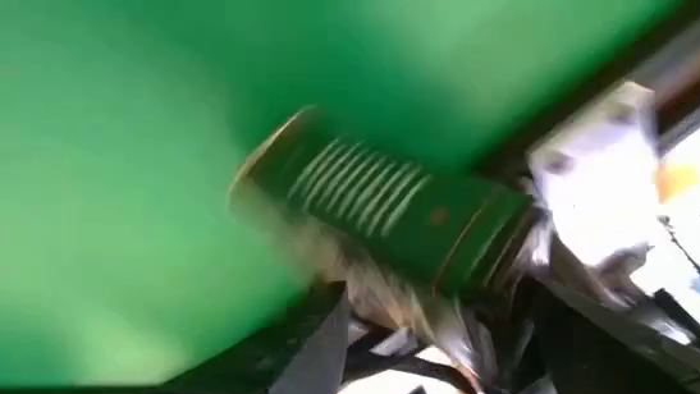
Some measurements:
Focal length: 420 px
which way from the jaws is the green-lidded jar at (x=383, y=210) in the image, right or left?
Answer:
left
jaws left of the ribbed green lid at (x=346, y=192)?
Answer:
No
